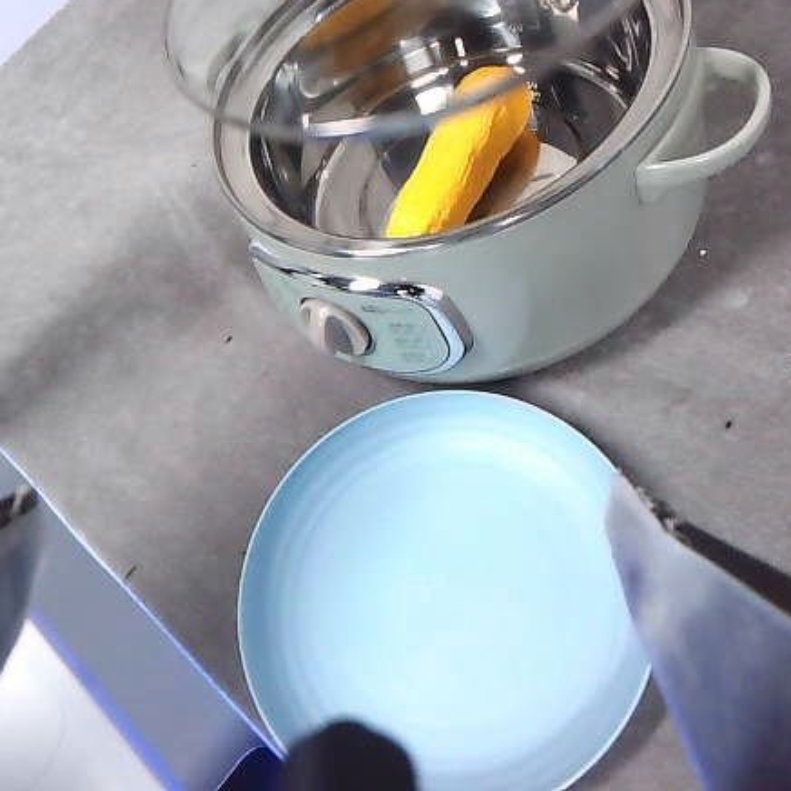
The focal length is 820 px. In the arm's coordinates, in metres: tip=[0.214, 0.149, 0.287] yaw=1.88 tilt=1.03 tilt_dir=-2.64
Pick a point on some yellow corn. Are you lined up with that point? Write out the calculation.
Yellow corn: pixel (463, 155)
Spot straight below the gripper: (530, 784)
Gap right in the picture ~ 0.015 m (as if seen from straight overhead; perspective puts the point's pixel left of the landing spot)
Gap up in the picture ~ 0.278 m
Picture right, in the arm's axes = (cos(yaw), sin(yaw)) = (cos(1.88), sin(1.88)) = (-0.304, 0.953)
Picture up, in the arm's axes = (-sin(yaw), cos(yaw)) = (-0.953, -0.304)
Move = gap right * picture right + gap up * picture up = 0.015 * (-0.304, 0.953) + 0.278 * (-0.953, -0.304) = (-0.269, -0.070) m
New position = tip + move = (0.214, 0.149) + (-0.269, -0.070) = (-0.055, 0.079) m
Distance to move = sqrt((-0.269)**2 + (-0.070)**2) = 0.278 m
Lined up (within 0.02 m)? 0.278 >= 0.02, so no
